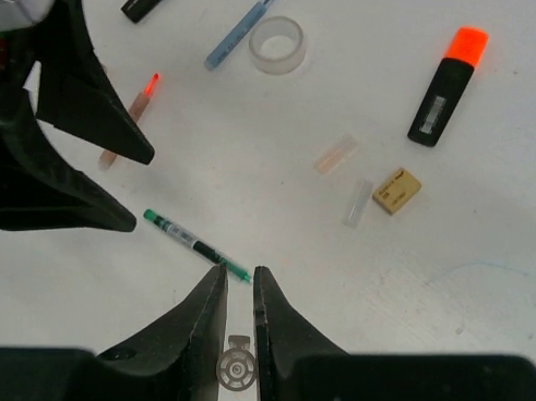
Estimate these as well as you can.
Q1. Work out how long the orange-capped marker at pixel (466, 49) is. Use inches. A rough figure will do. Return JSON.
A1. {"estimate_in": 4}

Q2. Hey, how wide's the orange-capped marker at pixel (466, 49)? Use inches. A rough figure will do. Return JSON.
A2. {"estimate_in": 1}

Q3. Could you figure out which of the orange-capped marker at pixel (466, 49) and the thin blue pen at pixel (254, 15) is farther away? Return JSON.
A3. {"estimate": "thin blue pen"}

